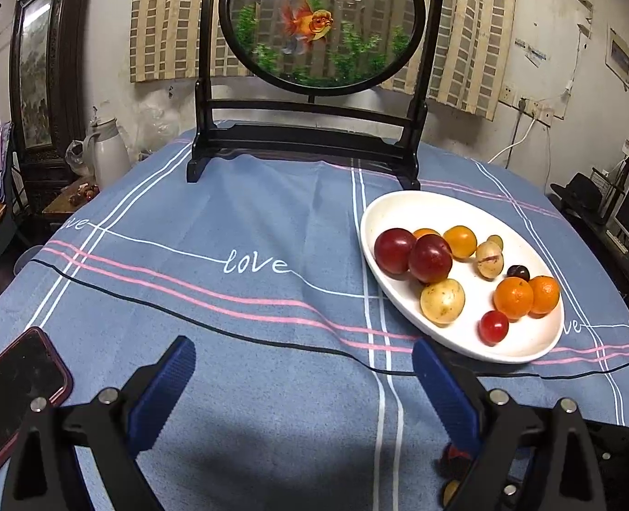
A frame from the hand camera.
Which lies at a shorter distance from the camera: the surface at [246, 491] or the surface at [129, 360]?
surface at [246, 491]

what depth is the surface at [367, 380] at
Report lengths in centimeters. Number only.
17.3

Depth reading at the surface at [281, 181] (centimeters)? Number only.
37.7

What's the length of the vector from the surface at [129, 360] to the surface at [246, 491] (centimeters)? Number only.
12.4

Estimate the camera's range to the surface at [444, 80]. Report lengths in centimeters. Number only.
73.5

How far off is the surface at [110, 255] from whoever took this picture (centimeters)? Number only.
23.3

Quick one: depth of the surface at [341, 104] (centimeters)? Number only.
96.1

